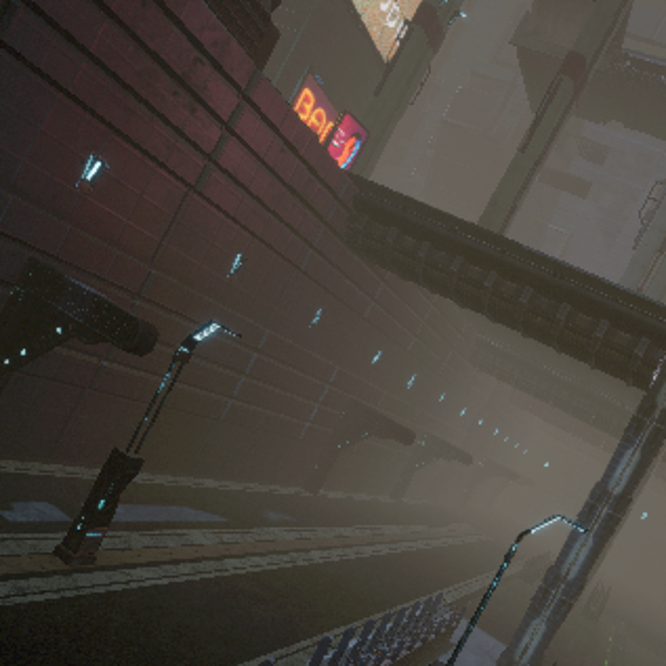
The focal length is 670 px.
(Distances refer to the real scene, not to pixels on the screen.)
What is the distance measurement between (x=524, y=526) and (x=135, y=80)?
64151mm

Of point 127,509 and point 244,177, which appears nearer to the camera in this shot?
point 127,509

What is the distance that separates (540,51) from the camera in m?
37.2

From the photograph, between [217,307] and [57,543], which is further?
[217,307]

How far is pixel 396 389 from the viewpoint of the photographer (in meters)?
36.2

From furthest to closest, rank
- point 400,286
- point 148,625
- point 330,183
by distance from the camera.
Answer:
1. point 400,286
2. point 330,183
3. point 148,625

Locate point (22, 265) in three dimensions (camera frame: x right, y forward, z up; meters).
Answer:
(-6.68, 15.95, 1.32)

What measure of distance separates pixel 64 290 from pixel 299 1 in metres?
25.6

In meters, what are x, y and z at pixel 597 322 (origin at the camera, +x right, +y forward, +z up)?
(8.32, 20.46, 0.28)

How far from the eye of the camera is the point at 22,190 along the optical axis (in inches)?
613

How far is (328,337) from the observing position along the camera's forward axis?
2819cm

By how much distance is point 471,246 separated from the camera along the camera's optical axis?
22628 mm

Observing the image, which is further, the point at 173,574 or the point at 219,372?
the point at 219,372

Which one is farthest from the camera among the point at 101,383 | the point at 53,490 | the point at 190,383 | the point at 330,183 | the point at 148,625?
the point at 330,183

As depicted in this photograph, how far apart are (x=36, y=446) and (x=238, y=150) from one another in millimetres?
9596

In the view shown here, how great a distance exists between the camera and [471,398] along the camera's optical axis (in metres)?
47.5

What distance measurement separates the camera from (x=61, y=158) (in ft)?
52.5

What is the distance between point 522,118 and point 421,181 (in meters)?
11.1

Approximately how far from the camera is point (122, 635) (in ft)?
38.9

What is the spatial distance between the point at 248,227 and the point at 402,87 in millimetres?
15177

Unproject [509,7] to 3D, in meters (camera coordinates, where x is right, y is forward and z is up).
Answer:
(17.31, 67.79, 30.69)

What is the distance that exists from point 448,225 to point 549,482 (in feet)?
193

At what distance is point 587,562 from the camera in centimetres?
1899
